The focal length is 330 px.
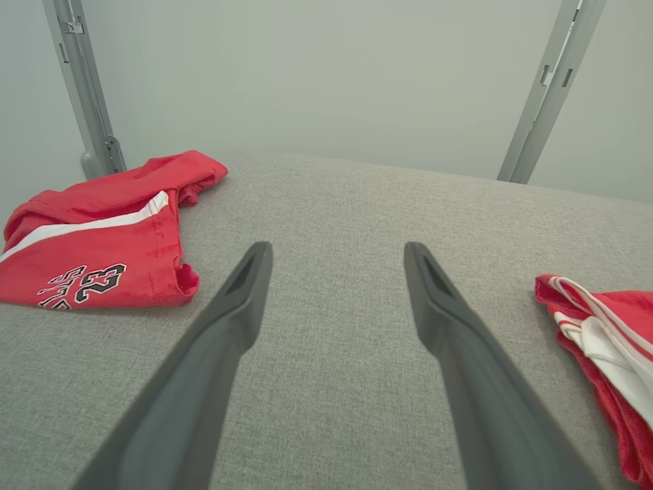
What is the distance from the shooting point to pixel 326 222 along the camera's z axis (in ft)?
1.10

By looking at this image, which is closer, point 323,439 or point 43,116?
point 323,439

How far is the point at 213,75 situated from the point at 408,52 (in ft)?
1.39

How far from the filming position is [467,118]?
710 millimetres

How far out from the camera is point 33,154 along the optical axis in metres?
0.59

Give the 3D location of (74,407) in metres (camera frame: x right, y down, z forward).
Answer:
(-0.144, 0.093, 0.186)

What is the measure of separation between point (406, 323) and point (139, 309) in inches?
7.58

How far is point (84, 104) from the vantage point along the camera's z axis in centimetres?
69.1

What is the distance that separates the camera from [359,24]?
634 mm

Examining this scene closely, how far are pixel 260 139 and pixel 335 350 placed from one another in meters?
0.68

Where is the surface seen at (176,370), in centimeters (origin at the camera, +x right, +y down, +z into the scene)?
(-2.8, 2.4, 6.3)

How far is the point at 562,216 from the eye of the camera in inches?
15.24

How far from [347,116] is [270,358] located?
644mm

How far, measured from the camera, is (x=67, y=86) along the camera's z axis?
633 millimetres

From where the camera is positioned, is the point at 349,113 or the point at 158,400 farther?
the point at 349,113

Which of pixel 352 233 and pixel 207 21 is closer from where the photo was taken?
pixel 352 233

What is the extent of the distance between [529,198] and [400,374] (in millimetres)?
335

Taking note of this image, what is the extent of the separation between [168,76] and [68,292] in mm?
675

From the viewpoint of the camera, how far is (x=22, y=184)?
575 millimetres

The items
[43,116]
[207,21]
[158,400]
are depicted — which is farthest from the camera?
[207,21]

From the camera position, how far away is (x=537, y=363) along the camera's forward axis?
0.22 meters

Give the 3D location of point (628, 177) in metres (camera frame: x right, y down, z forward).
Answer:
(0.689, -0.154, 0.734)

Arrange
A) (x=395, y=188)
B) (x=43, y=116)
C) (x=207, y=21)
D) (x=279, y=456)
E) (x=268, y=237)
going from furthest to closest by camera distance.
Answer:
(x=207, y=21) → (x=43, y=116) → (x=395, y=188) → (x=268, y=237) → (x=279, y=456)
